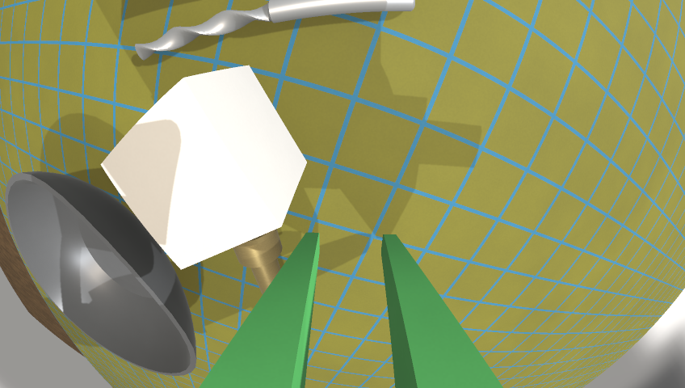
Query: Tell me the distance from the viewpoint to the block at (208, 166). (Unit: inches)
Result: 2.2 in
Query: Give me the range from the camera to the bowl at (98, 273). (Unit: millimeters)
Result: 129 mm
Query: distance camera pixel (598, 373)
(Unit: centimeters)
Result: 23.5 cm
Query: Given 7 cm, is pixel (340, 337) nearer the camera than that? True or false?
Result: false
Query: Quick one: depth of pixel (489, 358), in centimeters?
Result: 16.4 cm
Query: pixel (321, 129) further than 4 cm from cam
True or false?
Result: true
